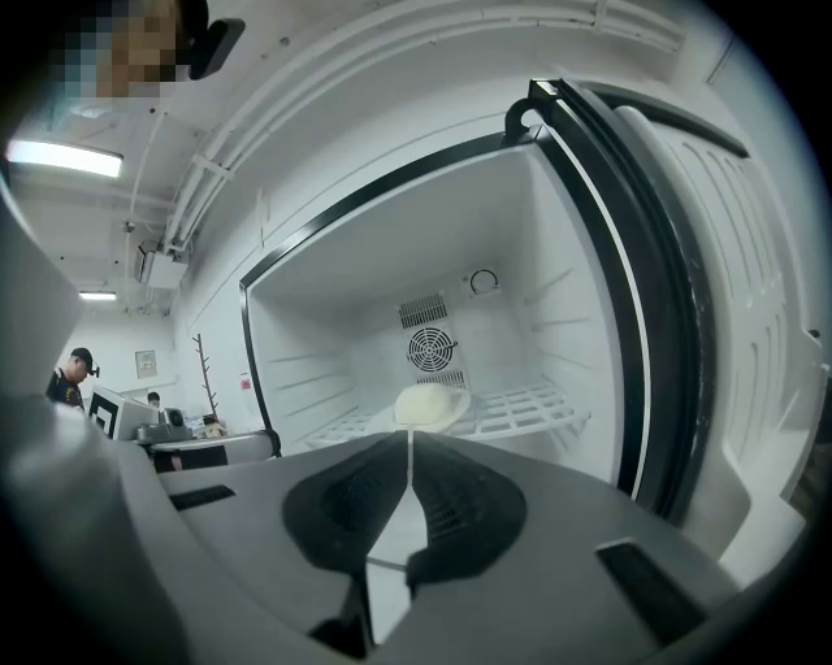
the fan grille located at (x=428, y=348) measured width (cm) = 7.7
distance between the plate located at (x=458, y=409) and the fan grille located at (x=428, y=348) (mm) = 144
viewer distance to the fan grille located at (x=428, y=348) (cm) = 34.6
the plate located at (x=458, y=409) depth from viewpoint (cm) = 21.8
